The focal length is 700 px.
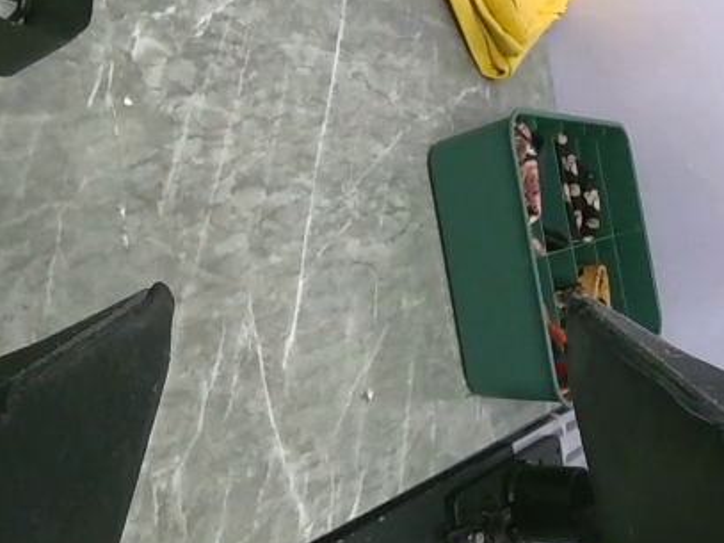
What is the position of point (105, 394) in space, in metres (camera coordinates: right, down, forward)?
(-0.042, 0.020, 0.118)

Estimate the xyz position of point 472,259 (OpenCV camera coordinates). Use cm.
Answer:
(8.9, -1.0, 55.6)

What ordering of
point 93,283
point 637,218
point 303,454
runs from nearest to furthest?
point 93,283, point 303,454, point 637,218

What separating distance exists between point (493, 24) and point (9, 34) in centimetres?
49.7

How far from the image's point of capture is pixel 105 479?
12.0 centimetres

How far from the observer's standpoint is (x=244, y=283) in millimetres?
406

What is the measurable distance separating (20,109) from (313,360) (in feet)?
0.724

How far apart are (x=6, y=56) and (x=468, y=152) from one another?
35.8 centimetres

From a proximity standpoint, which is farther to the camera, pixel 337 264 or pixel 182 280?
pixel 337 264

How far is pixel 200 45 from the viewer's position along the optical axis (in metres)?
0.399

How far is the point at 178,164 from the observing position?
379mm

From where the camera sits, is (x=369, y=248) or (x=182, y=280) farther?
(x=369, y=248)

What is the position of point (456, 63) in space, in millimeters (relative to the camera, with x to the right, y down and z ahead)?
(88, -194, 636)

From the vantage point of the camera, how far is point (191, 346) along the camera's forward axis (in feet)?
1.225

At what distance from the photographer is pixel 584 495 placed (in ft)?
1.777

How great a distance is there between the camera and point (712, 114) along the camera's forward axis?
74.9cm

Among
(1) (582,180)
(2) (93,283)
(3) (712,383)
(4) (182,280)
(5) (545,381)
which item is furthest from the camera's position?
(1) (582,180)

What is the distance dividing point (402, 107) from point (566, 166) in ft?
0.630

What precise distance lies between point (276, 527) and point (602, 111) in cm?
63.9

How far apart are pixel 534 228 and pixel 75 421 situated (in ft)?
1.628

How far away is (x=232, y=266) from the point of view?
40.1cm

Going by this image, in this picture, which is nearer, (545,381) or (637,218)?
(545,381)

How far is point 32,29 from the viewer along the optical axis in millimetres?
246
